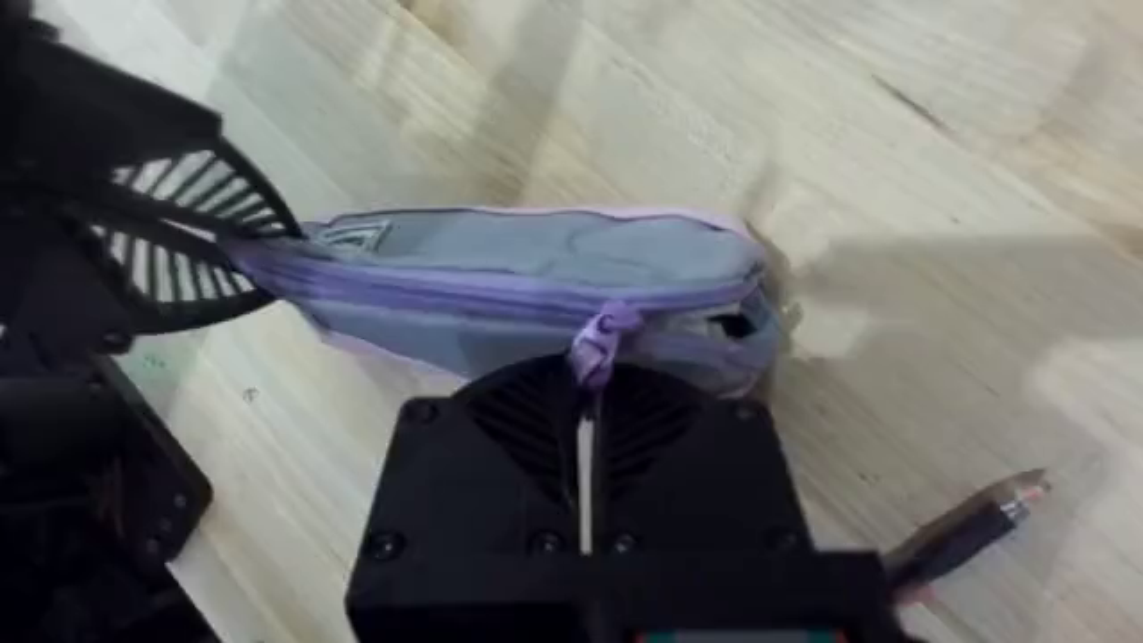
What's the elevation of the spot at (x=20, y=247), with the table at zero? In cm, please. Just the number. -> 15.0
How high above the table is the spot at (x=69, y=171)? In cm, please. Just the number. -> 14.4
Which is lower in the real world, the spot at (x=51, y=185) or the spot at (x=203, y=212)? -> spot at (x=203, y=212)
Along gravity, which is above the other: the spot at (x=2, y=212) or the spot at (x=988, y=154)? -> spot at (x=2, y=212)
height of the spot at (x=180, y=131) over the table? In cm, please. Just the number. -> 12.5
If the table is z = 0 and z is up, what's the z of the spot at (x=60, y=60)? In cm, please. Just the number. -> 14.9
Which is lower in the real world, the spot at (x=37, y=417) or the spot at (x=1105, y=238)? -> spot at (x=1105, y=238)
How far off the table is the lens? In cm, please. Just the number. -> 27.0
